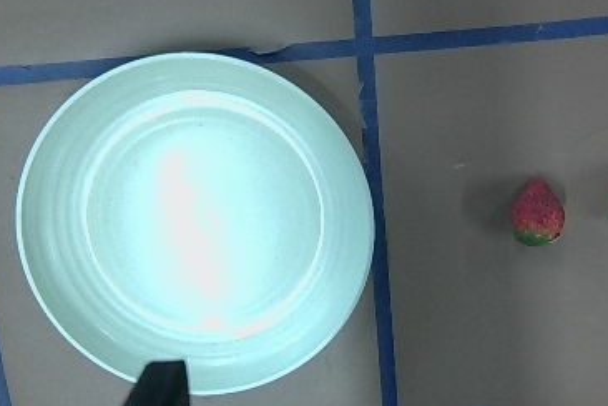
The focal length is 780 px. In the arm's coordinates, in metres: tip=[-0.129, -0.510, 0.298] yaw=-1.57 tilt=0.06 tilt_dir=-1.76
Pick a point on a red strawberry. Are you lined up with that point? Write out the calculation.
Red strawberry: pixel (539, 217)
Where the gripper would land: (364, 146)
Error right in the image ≈ 0.097 m
Error up in the image ≈ -0.038 m
Image right, in the arm's axes = (cos(yaw), sin(yaw)) = (cos(-1.57), sin(-1.57)) = (0.001, -1.000)
Image up, in the arm's axes = (-sin(yaw), cos(yaw)) = (1.000, 0.001)
Move = error right × image right + error up × image up = 0.097 × (0.001, -1.000) + (-0.038) × (1.000, 0.001) = (-0.038, -0.097) m
Goal = tip + move = (-0.129, -0.510) + (-0.038, -0.097) = (-0.167, -0.607) m
Length of the move = √((-0.038)² + (-0.097)²) = 0.104 m
Lined up (within 0.02 m)? 0.104 ≥ 0.02, so no
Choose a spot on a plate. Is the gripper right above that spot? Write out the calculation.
Plate: pixel (195, 217)
Where the gripper would land: (364, 146)
Error right in the image ≈ -0.098 m
Error up in the image ≈ -0.039 m
Image right, in the arm's axes = (cos(yaw), sin(yaw)) = (cos(-1.57), sin(-1.57)) = (0.001, -1.000)
Image up, in the arm's axes = (-sin(yaw), cos(yaw)) = (1.000, 0.001)
Move = error right × image right + error up × image up = -0.098 × (0.001, -1.000) + (-0.039) × (1.000, 0.001) = (-0.039, 0.098) m
Goal = tip + move = (-0.129, -0.510) + (-0.039, 0.098) = (-0.168, -0.412) m
Length of the move = √((-0.039)² + 0.098²) = 0.105 m
Lined up (within 0.02 m)? 0.105 ≥ 0.02, so no
